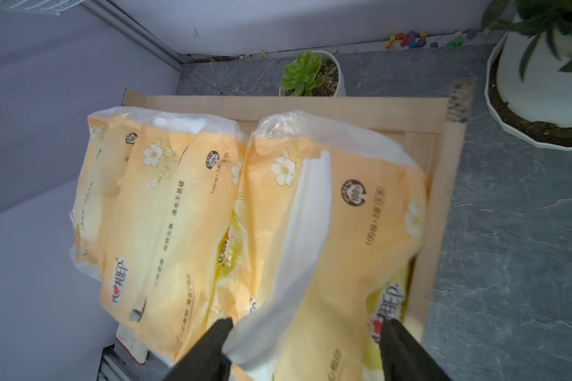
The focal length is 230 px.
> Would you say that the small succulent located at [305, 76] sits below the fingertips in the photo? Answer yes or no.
no
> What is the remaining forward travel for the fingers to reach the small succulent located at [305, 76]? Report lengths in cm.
about 26.2 cm
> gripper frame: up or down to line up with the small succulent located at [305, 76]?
up
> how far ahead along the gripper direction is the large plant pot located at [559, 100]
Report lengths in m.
about 0.171 m
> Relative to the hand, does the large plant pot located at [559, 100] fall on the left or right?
right
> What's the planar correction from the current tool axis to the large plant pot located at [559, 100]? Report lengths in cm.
right by 23.5 cm, then up by 7.0 cm
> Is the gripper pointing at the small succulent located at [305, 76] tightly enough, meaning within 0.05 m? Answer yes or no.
no
